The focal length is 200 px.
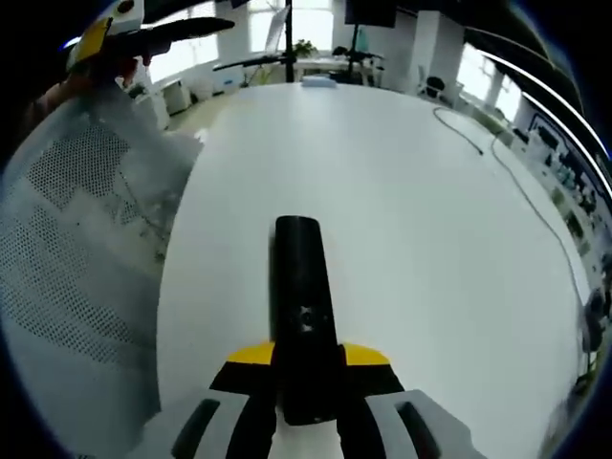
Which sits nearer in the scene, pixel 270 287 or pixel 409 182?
pixel 270 287

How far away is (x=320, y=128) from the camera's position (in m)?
0.298

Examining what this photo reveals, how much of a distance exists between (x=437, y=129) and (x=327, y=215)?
0.452 m

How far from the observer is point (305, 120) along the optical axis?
0.317 metres

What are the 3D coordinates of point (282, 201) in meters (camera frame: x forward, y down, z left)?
(0.197, -0.045, 0.023)

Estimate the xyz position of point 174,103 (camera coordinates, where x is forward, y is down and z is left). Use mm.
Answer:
(2276, -2466, 2268)

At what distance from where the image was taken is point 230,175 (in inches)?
8.74

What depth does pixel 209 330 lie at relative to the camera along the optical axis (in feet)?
0.415

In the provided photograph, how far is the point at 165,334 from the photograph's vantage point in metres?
0.120

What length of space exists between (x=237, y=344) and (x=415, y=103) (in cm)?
83.0

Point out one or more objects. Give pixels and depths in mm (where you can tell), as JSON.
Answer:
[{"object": "white mesh grille", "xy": [77, 240]}, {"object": "black remote", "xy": [302, 311], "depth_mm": 115}, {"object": "white table", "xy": [421, 229], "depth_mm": 182}]

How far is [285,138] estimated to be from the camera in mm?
275

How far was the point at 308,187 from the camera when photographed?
8.22 inches

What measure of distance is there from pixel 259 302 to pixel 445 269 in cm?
16.6

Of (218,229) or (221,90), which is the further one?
(221,90)

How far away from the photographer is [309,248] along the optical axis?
0.139 metres

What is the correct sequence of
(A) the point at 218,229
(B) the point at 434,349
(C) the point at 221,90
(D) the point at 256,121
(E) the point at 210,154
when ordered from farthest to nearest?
1. (C) the point at 221,90
2. (D) the point at 256,121
3. (E) the point at 210,154
4. (A) the point at 218,229
5. (B) the point at 434,349

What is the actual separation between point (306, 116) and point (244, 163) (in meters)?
0.192
